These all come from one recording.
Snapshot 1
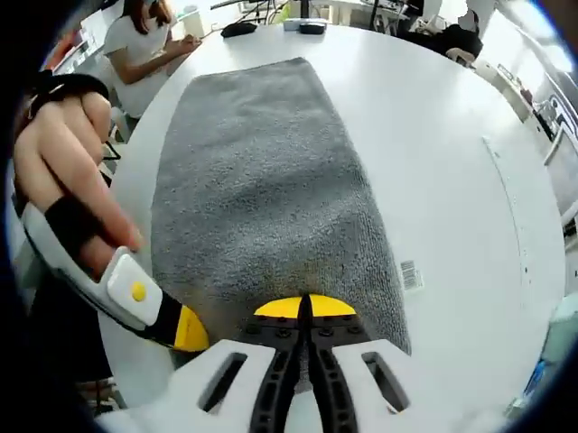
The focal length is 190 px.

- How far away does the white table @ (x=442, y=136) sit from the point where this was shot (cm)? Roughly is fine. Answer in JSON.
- {"answer_cm": 18}
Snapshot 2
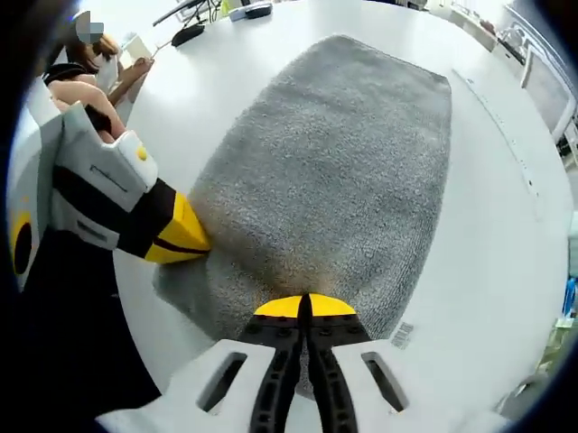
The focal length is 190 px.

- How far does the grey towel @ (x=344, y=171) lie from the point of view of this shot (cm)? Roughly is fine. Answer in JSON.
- {"answer_cm": 13}
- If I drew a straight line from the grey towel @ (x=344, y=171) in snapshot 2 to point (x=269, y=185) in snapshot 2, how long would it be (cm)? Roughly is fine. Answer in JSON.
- {"answer_cm": 5}
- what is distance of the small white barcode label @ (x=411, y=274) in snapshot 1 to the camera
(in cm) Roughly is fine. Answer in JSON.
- {"answer_cm": 13}
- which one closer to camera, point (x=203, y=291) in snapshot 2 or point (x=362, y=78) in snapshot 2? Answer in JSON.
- {"answer": "point (x=203, y=291) in snapshot 2"}
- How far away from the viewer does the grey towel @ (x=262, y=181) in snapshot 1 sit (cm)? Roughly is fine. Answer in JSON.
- {"answer_cm": 14}
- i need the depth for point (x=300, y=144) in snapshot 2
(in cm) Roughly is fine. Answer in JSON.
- {"answer_cm": 14}
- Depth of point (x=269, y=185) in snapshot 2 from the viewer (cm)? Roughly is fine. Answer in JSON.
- {"answer_cm": 13}
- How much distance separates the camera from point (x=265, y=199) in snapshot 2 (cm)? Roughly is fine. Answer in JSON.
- {"answer_cm": 13}
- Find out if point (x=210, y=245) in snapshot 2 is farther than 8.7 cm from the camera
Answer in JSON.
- {"answer": true}
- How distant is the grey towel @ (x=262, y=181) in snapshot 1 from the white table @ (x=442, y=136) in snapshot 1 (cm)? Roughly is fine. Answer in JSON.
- {"answer_cm": 23}
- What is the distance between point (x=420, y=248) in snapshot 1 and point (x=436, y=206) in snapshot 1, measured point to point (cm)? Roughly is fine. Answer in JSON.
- {"answer_cm": 5}
